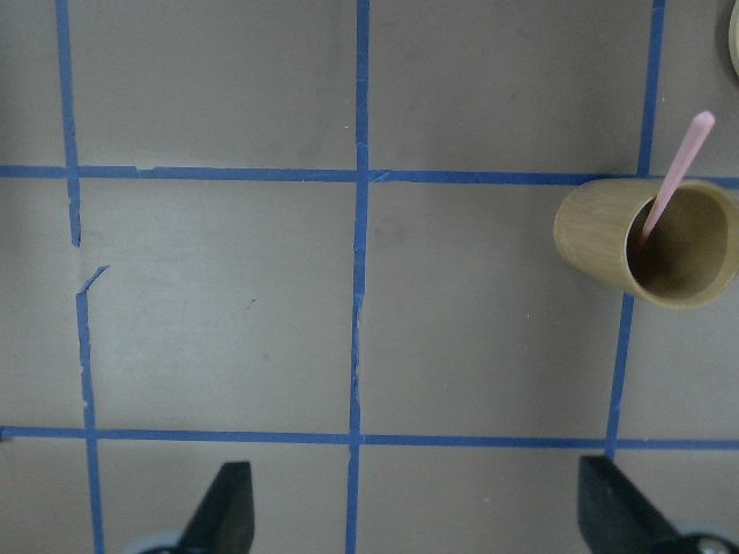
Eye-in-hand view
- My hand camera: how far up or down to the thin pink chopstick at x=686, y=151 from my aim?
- Up 11.1 centimetres.
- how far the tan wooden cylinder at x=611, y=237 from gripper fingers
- 25.4 centimetres.
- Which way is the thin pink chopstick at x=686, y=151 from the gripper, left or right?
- Right.
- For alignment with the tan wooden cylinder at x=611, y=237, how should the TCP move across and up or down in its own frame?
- Right 14.5 centimetres, up 6.7 centimetres.
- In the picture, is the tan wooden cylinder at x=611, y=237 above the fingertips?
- Yes.
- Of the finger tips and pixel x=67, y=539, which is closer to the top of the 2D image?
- The finger tips.
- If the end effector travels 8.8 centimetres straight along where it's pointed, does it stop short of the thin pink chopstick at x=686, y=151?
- Yes.
